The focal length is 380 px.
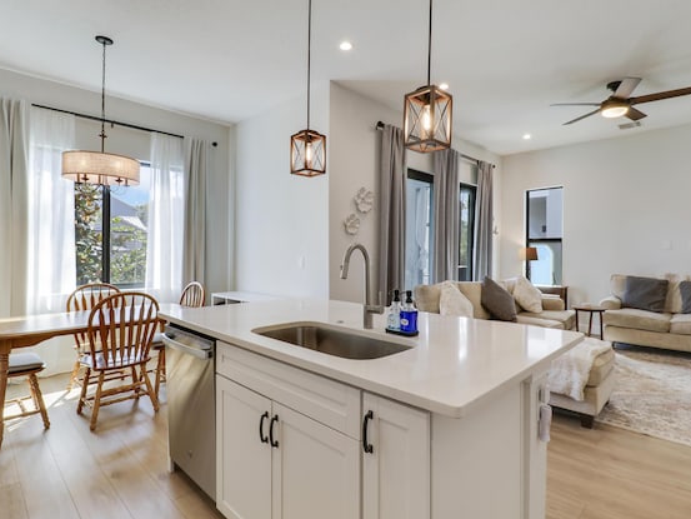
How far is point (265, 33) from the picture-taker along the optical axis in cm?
300

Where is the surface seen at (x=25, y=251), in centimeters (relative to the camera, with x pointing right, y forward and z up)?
(-301, 364, 7)

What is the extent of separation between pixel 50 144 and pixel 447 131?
13.0 ft

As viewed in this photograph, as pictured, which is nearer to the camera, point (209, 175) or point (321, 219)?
point (321, 219)

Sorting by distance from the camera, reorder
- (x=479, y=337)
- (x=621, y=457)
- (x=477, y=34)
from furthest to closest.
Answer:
(x=477, y=34), (x=621, y=457), (x=479, y=337)

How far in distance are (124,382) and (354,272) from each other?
247cm

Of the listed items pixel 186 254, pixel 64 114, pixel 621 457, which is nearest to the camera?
pixel 621 457

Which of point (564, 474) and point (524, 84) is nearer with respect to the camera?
point (564, 474)

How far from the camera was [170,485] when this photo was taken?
2.08m

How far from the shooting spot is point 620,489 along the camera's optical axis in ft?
6.71

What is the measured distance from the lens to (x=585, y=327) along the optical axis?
5.95 meters

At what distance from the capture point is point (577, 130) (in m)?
5.40

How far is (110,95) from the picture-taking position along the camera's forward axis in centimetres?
419

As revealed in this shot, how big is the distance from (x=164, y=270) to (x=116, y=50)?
7.63ft

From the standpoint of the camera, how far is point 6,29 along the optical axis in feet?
9.74

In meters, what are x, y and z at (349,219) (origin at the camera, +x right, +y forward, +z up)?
(0.04, 4.09, 0.43)

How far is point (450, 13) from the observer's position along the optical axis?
8.91ft

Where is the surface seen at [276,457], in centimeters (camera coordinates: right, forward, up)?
(-26, 143, -73)

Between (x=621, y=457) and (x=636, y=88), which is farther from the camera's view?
(x=636, y=88)

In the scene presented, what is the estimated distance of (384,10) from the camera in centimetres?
270

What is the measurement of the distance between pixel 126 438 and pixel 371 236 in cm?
288

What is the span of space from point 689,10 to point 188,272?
5.20 m

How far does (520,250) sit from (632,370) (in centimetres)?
286
